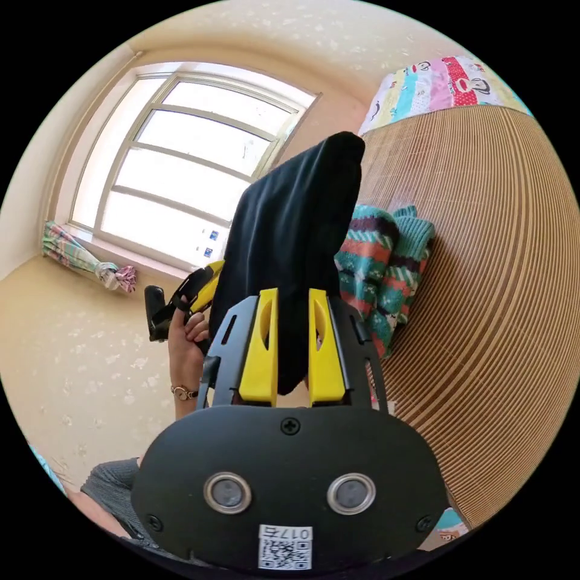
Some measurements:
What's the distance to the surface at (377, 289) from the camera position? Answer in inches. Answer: 10.5 inches
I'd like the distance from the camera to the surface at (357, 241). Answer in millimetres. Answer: 299 millimetres
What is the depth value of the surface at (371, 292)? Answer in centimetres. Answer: 26.7 centimetres
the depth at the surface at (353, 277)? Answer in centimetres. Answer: 30.3 centimetres
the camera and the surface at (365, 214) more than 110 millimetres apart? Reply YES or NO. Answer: YES
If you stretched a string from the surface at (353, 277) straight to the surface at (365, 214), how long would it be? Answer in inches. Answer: 4.9 inches
